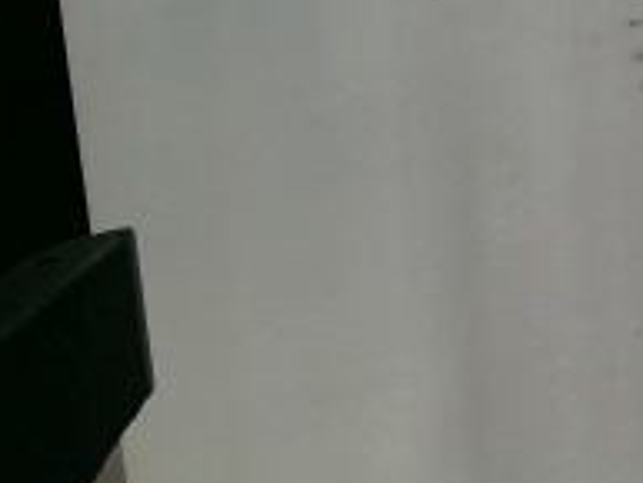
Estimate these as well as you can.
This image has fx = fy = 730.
Of the spot at pixel (624, 474) and the spot at pixel (121, 358), the camera is closer to the spot at pixel (121, 358).
From the lens, the spot at pixel (321, 238) is about 23.7 cm away.
The camera is separated from the spot at pixel (348, 464) by 24.1 cm.
The Euclidean distance from the spot at pixel (271, 394) to the spot at pixel (321, 238) measures 5.4 cm.
The depth at the spot at pixel (271, 394) is 24.4 cm.
A string stretched from the spot at pixel (384, 321) to the spot at pixel (624, 474) would measure 9.2 cm.
The spot at pixel (348, 464) and the spot at pixel (121, 358) are 16.4 cm apart.
